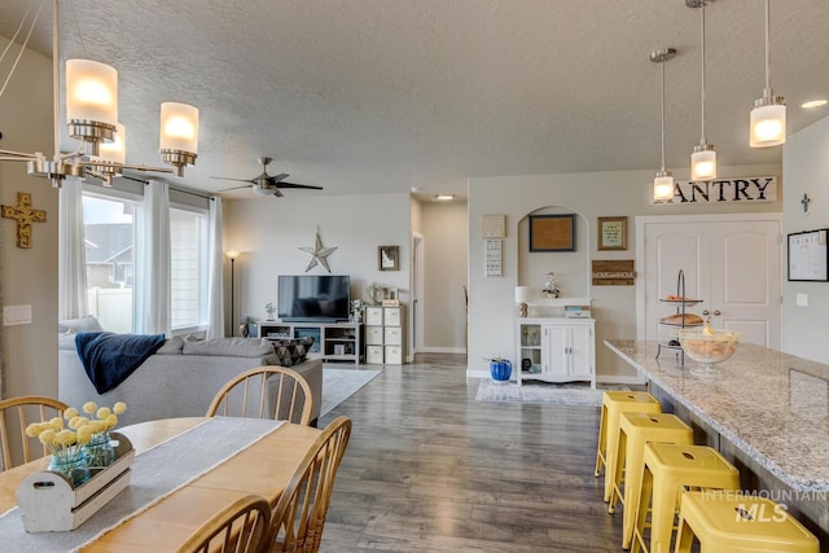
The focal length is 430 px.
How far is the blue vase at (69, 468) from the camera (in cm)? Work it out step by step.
Edges: (48, 468), (89, 468)
Real span ≈ 10.7 cm
Span in the image = 89 − 48 = 41 px
Distance from the camera = focal length × real span ÷ span in the image = 430 × 10.7 ÷ 41 = 112.2 cm
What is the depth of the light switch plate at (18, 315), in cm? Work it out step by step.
Edges: (2, 315), (32, 315)
Real span ≈ 16.6 cm
Span in the image = 32 − 2 = 30 px
Distance from the camera = focal length × real span ÷ span in the image = 430 × 16.6 ÷ 30 = 237.9 cm
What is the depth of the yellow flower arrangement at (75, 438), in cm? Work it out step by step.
Edges: (25, 430), (116, 426)
Real span ≈ 24.2 cm
Span in the image = √((116 − 25)² + (430 − 426)²) = 91 px
Distance from the camera = focal length × real span ÷ span in the image = 430 × 24.2 ÷ 91 = 114.4 cm
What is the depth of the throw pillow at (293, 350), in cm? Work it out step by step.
Edges: (268, 340), (312, 339)
Real span ≈ 37.5 cm
Span in the image = √((312 − 268)² + (340 − 339)²) = 44 px
Distance from the camera = focal length × real span ÷ span in the image = 430 × 37.5 ÷ 44 = 366.5 cm
